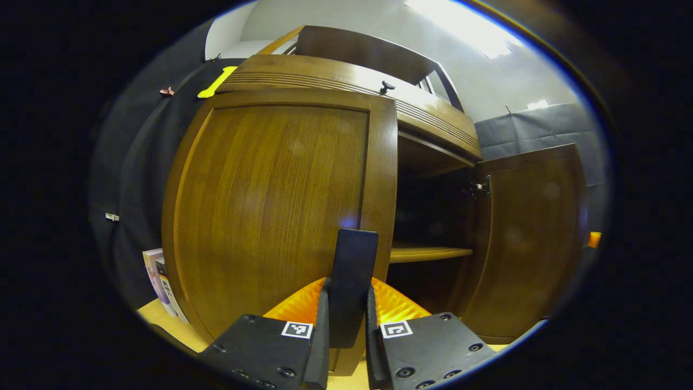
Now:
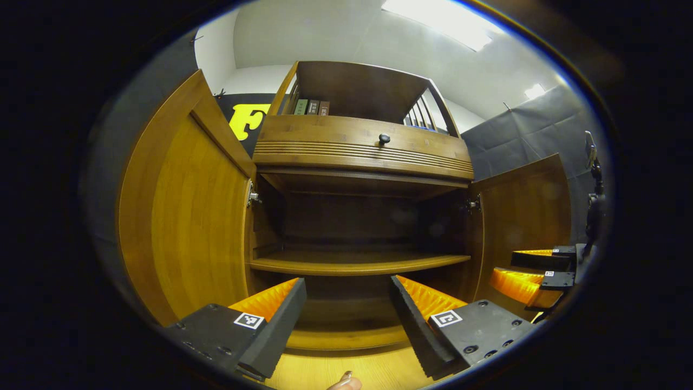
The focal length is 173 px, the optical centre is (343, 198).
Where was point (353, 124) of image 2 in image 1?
[352, 69]
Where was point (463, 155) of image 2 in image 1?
[471, 131]
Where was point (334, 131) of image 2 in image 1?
[327, 70]
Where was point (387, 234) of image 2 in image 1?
hidden
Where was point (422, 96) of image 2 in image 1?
[426, 78]
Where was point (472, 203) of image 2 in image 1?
[478, 186]
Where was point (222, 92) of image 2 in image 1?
[218, 56]
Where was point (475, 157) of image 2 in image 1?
hidden
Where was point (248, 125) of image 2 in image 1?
hidden
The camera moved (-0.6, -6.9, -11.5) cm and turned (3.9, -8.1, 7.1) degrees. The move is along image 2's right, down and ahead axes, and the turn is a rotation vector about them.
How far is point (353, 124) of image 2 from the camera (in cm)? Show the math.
In image 1: (352, 69)
Lens distortion: too large to triangulate
Estimated depth: about 37.8 cm
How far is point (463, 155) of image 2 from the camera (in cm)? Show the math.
In image 1: (471, 131)
Lens distortion: too large to triangulate
Estimated depth: about 40.1 cm
